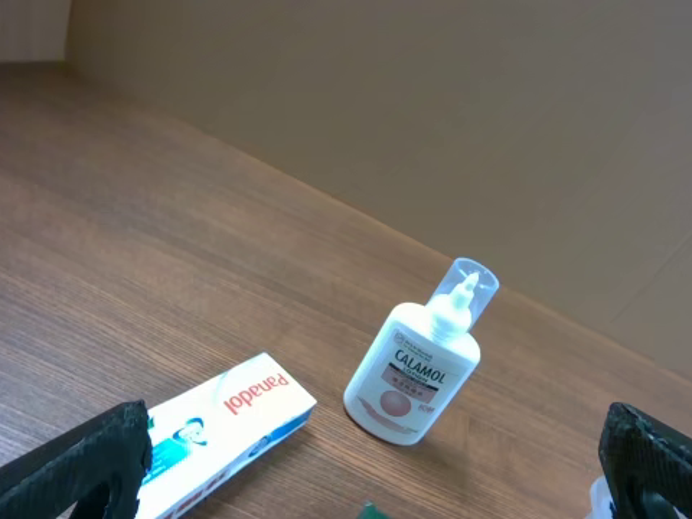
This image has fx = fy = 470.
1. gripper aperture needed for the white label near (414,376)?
Roughly 50 mm.
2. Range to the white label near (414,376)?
Roughly 292 mm.
